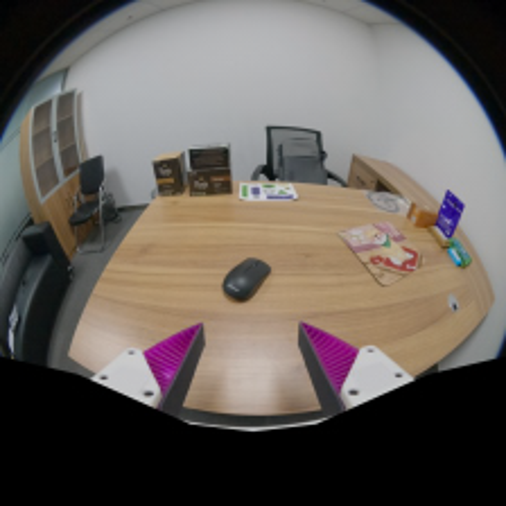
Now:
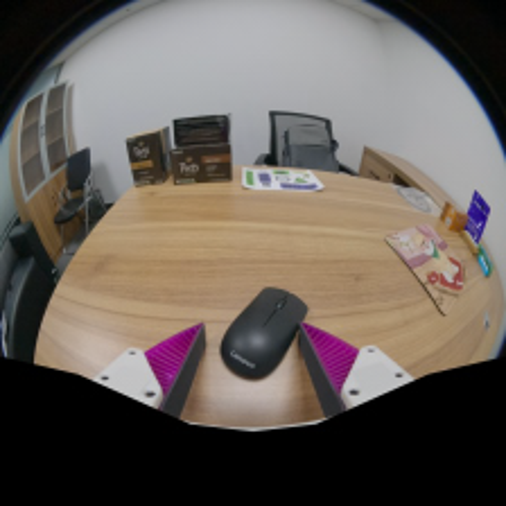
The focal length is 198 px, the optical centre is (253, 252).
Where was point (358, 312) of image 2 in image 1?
[303, 274]
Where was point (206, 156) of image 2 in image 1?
[213, 176]
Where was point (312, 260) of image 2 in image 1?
[279, 245]
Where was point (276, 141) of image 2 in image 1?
[272, 153]
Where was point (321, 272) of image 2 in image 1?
[283, 251]
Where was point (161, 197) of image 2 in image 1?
[182, 206]
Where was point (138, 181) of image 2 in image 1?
[162, 192]
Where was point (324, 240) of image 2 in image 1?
[289, 233]
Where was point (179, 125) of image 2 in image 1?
[193, 153]
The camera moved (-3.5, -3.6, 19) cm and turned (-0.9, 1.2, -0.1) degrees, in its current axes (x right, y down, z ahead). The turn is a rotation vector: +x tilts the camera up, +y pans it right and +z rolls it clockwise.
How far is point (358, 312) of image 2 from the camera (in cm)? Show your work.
In image 1: (303, 274)
Lens distortion: too large to triangulate
Depth by eye ≈ 21.3 cm
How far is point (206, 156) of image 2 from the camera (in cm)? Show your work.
In image 1: (213, 176)
Lens distortion: too large to triangulate
Depth by eye ≈ 41.1 cm
